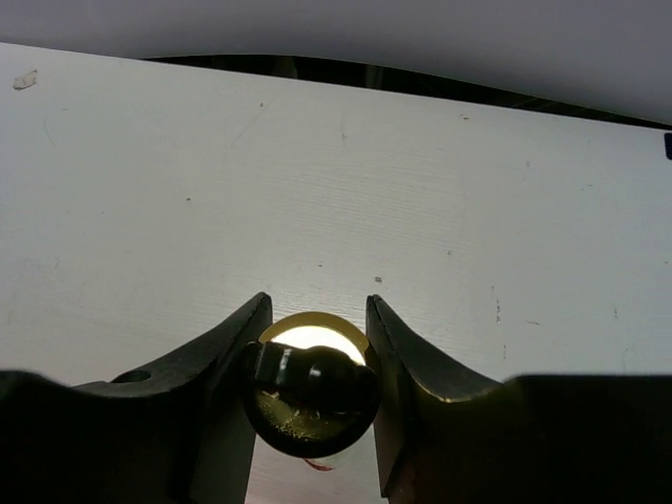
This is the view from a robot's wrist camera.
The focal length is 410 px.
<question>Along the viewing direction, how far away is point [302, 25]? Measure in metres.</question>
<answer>around 0.445 metres</answer>
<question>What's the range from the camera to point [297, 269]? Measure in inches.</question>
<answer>around 15.3 inches</answer>
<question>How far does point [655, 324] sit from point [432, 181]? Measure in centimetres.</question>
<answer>around 24.0 centimetres</answer>
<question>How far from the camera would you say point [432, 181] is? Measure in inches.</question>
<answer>around 16.4 inches</answer>
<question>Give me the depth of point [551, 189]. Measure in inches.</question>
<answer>around 16.2 inches</answer>
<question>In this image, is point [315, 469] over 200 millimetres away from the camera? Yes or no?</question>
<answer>yes</answer>
